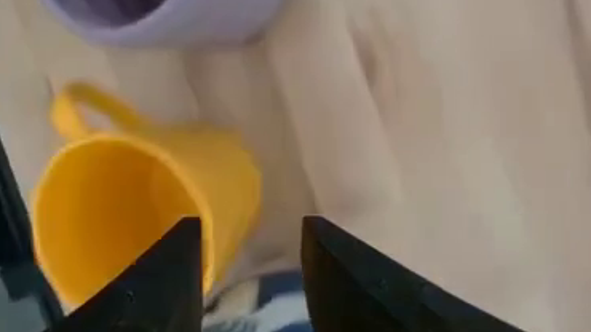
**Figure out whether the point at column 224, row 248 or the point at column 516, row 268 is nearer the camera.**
point at column 224, row 248

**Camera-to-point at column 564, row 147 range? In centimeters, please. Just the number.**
24.7

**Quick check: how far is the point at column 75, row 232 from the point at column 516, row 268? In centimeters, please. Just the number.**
20.4

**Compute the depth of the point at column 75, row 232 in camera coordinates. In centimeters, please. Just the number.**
21.6

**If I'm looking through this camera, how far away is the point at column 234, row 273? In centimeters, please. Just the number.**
29.5

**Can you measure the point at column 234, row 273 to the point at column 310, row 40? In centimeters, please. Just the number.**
13.6

